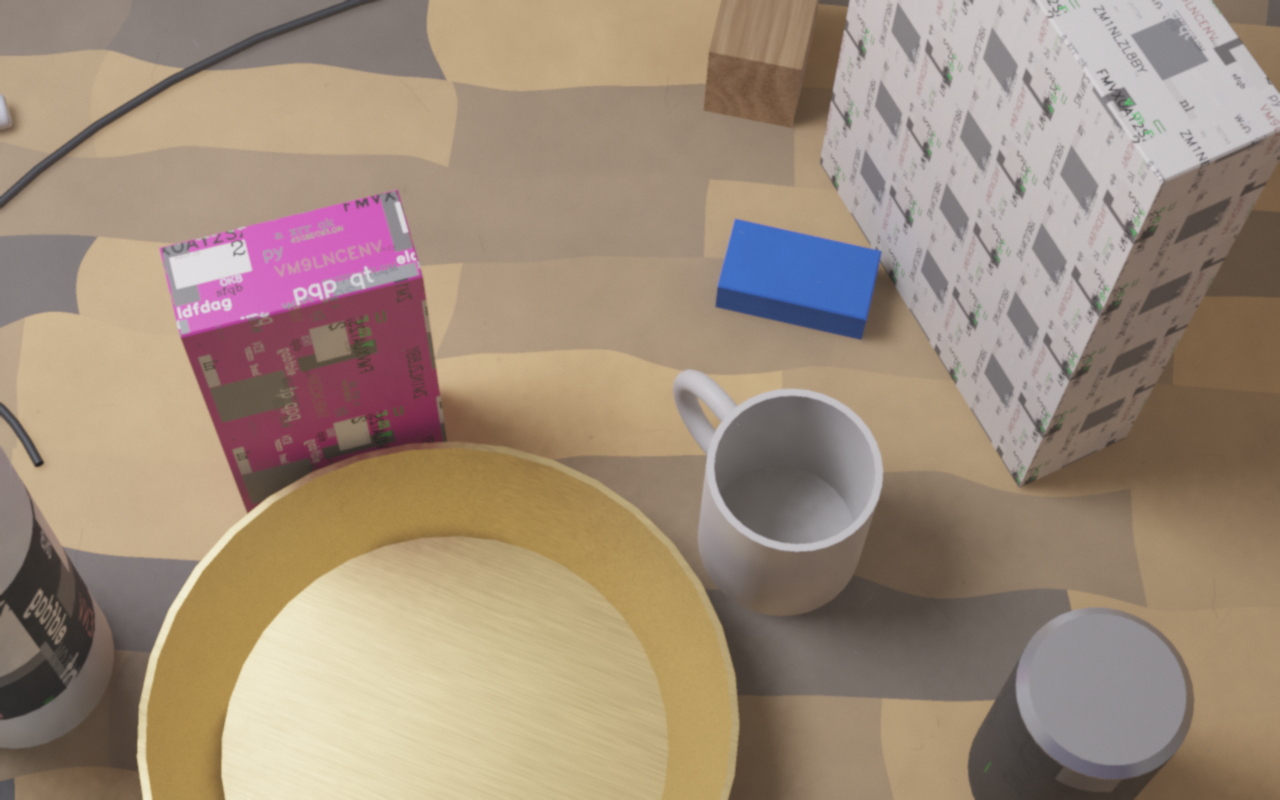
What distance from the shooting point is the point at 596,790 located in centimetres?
90.1

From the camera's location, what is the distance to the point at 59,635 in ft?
2.769

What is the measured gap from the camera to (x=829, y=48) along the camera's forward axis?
1.063m

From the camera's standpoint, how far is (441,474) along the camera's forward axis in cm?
92.8

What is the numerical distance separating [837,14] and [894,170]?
0.153 m

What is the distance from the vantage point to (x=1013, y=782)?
84.4 centimetres

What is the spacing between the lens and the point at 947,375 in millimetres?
990

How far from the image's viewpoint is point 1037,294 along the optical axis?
33.83 inches

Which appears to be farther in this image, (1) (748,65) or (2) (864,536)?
(1) (748,65)

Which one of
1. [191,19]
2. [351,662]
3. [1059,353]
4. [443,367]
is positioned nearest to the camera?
[1059,353]

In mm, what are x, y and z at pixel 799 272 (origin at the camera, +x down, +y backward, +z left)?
(-58, -986, -72)

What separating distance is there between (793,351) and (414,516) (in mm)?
190

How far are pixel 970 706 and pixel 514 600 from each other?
0.200 meters

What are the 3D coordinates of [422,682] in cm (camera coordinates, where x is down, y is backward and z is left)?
(11.9, -91.9, 9.2)

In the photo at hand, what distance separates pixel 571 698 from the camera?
3.011 ft

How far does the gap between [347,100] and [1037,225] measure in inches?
14.54

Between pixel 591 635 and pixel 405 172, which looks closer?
pixel 591 635
